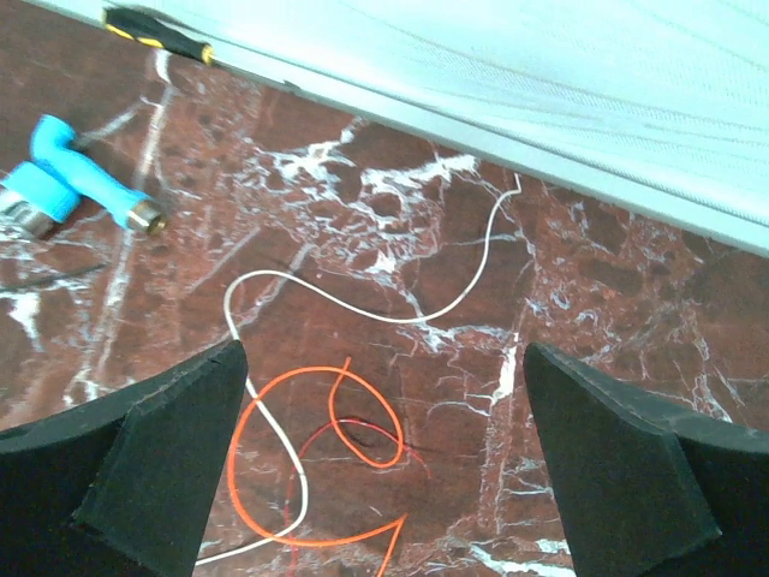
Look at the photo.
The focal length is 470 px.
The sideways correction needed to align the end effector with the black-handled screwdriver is 19.7 centimetres left.
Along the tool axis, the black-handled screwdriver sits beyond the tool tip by 31.3 centimetres.
